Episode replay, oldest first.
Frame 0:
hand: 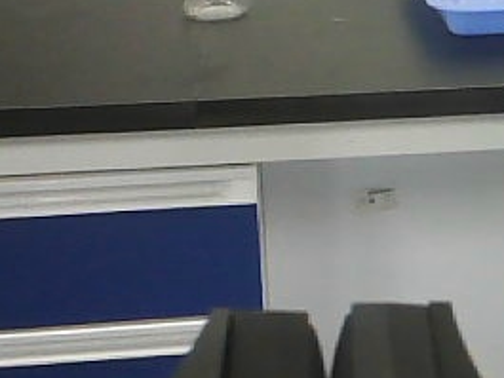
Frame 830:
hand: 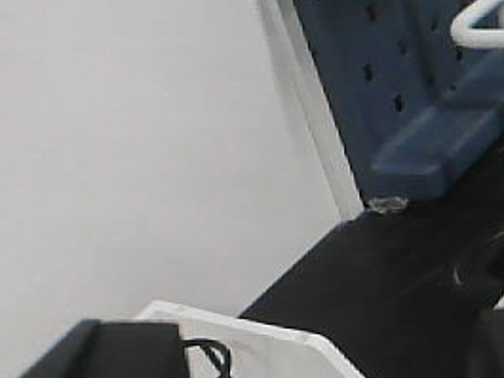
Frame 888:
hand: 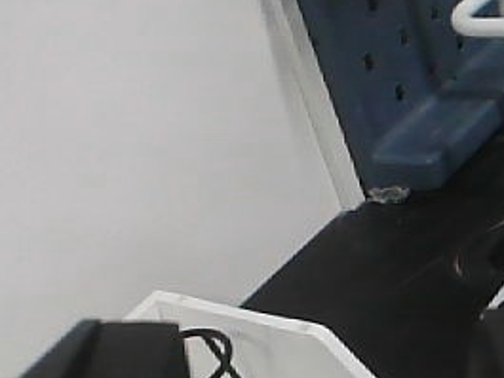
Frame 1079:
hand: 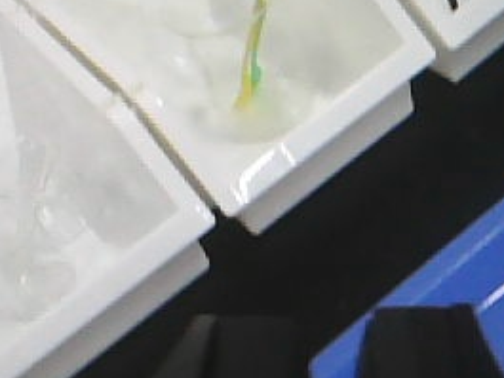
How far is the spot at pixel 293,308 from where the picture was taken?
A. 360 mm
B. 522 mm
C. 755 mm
B.
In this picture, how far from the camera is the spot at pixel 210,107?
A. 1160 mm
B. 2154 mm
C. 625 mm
C.
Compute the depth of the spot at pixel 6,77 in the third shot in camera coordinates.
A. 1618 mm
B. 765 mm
B.
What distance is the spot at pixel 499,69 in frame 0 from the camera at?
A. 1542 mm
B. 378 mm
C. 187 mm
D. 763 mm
D.
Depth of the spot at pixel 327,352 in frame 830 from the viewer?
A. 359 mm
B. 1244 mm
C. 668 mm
C.
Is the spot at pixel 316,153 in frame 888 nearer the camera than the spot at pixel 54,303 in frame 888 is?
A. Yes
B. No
B.
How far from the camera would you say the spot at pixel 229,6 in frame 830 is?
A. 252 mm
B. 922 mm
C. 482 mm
B.
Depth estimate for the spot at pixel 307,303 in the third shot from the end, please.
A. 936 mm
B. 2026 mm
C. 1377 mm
A.
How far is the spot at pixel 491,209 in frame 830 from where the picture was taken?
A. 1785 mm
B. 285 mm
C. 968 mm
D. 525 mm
C.
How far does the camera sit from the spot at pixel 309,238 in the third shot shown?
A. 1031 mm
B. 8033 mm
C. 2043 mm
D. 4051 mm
A.
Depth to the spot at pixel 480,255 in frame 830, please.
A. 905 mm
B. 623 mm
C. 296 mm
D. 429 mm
A.
